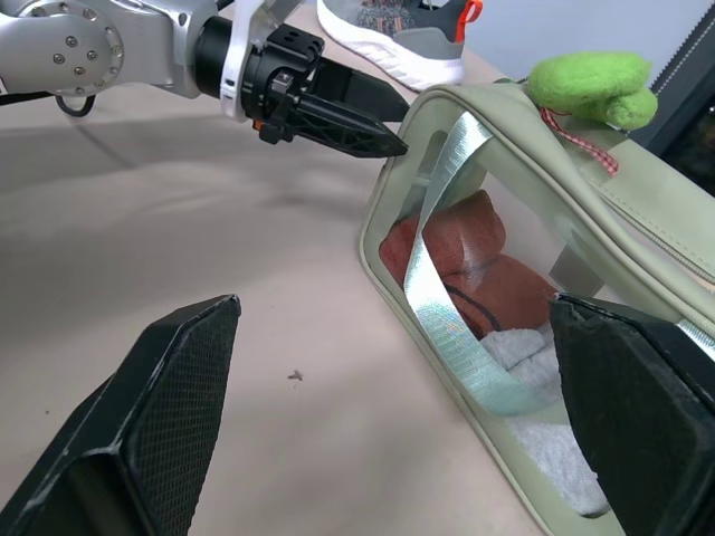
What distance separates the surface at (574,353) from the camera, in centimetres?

About 8.8 centimetres.

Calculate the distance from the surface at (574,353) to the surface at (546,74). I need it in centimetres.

My estimate is 19.9 centimetres.

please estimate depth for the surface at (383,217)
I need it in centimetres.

Approximately 31.3 centimetres.

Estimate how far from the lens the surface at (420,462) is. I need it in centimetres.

The depth is 23.7 centimetres.

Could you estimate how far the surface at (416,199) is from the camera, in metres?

About 0.291 metres.

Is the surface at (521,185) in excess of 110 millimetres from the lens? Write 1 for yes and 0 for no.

1

